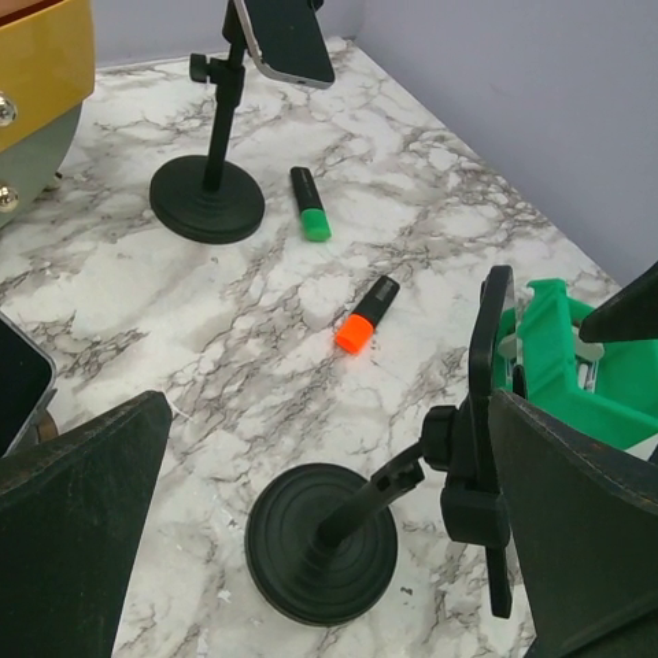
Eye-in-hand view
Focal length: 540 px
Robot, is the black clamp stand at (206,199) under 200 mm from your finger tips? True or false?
False.
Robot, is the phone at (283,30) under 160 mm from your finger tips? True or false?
False.
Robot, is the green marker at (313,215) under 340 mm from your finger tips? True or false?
False.
